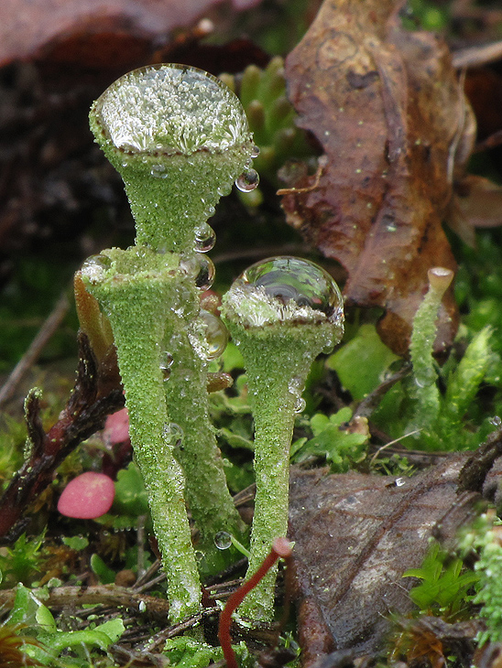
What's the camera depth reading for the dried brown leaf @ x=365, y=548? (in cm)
4.0 cm
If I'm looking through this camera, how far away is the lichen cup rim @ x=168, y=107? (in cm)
3.4 cm
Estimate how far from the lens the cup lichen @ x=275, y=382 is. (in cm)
3.6 cm
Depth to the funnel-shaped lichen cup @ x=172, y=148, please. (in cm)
3.4 cm
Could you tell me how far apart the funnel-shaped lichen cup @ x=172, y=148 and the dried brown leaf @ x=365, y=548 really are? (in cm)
1.7 cm
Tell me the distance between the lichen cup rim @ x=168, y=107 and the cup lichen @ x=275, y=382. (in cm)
1.0 cm
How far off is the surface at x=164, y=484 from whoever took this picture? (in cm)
3.7 cm
